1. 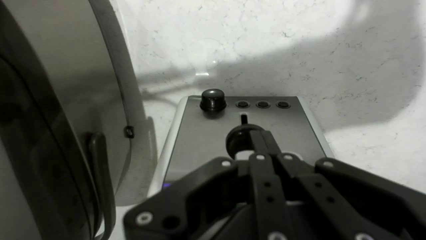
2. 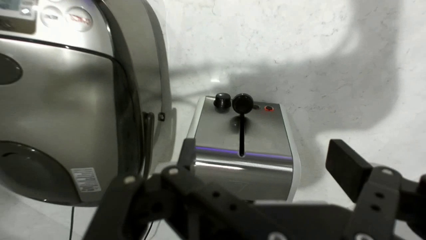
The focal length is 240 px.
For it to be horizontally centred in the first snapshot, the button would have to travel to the left.
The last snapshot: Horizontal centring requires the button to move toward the right.
